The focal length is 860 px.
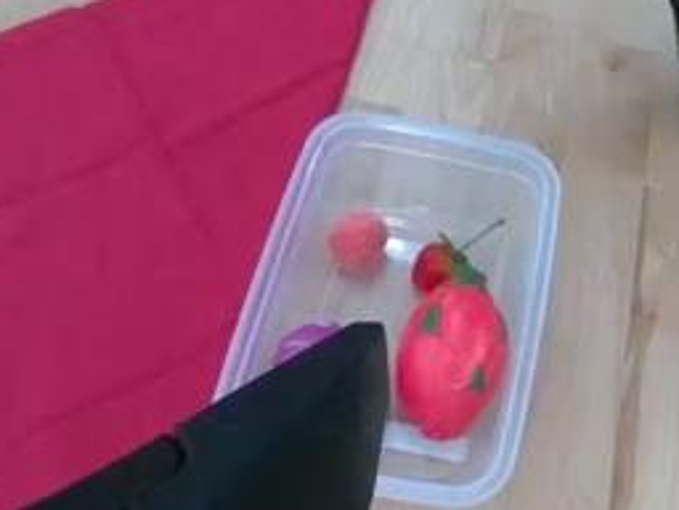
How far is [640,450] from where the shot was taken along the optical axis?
1.256 ft

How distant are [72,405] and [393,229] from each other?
0.163m

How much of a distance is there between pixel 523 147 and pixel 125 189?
7.93 inches

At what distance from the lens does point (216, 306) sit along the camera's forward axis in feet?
1.410

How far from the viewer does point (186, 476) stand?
0.072 metres

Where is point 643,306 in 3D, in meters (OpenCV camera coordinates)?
(0.153, 0.027, 0.417)

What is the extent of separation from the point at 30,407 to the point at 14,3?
0.242m

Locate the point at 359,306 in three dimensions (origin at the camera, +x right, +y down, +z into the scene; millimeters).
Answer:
(11, 25, 426)

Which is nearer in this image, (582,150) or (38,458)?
(38,458)

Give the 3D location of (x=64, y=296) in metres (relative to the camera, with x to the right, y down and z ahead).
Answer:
(-0.123, 0.018, 0.438)

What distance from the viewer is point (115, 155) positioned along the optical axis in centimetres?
47.5

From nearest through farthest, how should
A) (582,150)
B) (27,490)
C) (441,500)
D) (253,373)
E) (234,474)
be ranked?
1. (234,474)
2. (441,500)
3. (253,373)
4. (27,490)
5. (582,150)

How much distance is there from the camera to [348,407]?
0.307ft

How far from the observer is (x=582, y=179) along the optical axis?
45.4cm

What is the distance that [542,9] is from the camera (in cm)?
51.3

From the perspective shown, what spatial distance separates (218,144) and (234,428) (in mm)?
404

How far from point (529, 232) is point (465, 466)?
11.1 cm

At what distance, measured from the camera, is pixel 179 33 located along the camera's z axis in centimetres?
51.2

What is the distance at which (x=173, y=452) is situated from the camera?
77 millimetres

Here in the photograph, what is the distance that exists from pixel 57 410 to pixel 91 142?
0.142 metres

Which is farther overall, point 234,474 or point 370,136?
point 370,136

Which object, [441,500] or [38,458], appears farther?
[38,458]

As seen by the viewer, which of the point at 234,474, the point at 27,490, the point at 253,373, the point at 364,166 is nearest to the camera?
the point at 234,474
